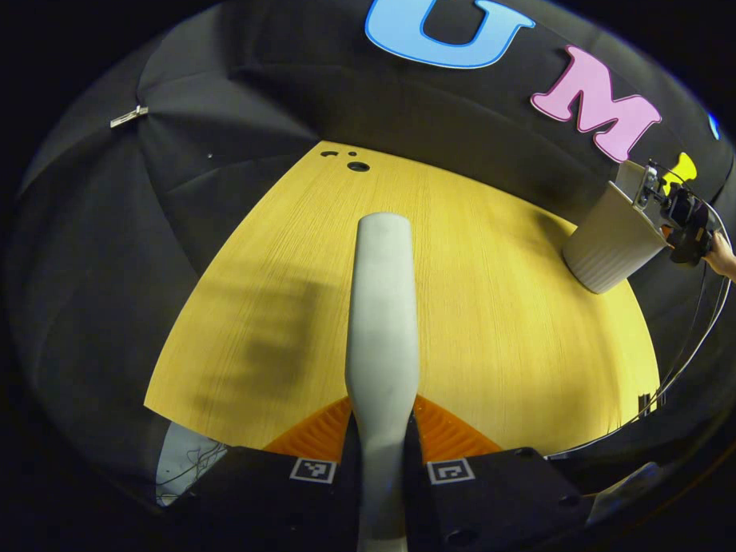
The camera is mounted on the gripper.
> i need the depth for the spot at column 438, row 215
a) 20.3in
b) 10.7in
a) 20.3in
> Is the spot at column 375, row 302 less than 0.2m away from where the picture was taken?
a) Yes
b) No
a) Yes
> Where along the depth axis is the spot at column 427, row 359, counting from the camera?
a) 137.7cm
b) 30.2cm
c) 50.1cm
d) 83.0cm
b) 30.2cm
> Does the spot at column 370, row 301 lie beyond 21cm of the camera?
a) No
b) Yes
a) No
